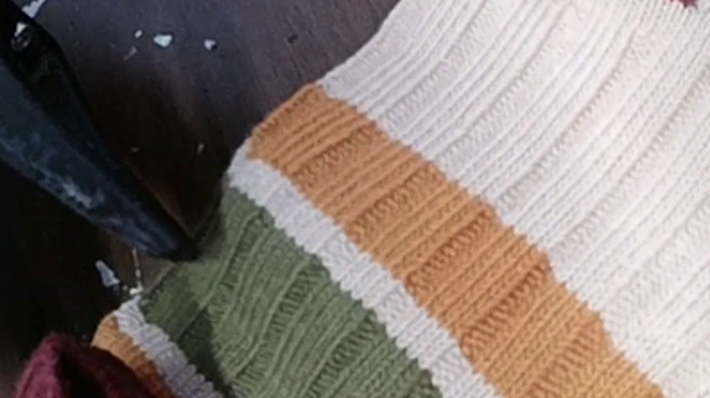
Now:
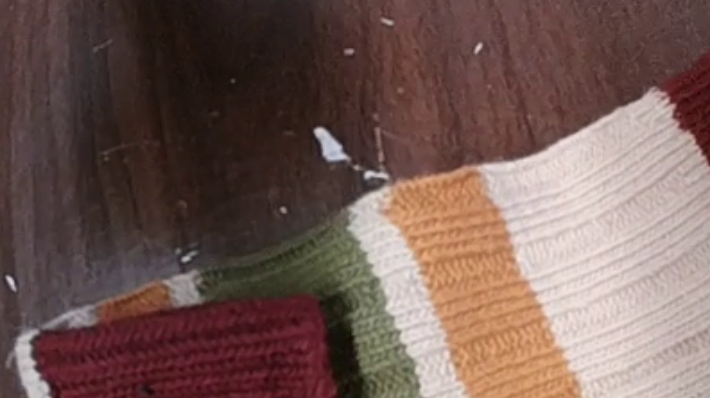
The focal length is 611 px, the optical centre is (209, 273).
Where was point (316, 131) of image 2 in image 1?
[96, 264]
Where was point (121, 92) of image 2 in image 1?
out of view
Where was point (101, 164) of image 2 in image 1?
out of view
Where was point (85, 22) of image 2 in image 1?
out of view
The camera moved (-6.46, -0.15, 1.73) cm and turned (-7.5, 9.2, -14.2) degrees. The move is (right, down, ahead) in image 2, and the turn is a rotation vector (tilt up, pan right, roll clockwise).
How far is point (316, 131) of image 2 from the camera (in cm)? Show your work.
Match in image 1: (96, 264)
Lens distortion: small
With the camera's turn undone = (96, 264) rotated by (7.5, -9.2, 14.2) degrees = (5, 140)
Shift in x = 5 - 316 = -311 px
Pixels from centre = 5 - 209 = -204 px
Depth = (focal length * move right - pixels from centre * move ahead) / shift = (611 * (-6.46) - (-204) * 1.73) / (-311) = (-3947.06 - (-352.92)) / (-311) = -3594.14 / (-311) = 11.6 cm
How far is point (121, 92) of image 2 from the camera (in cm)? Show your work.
Match in image 1: out of view, so can't triangulate
Depth: about 13.5 cm
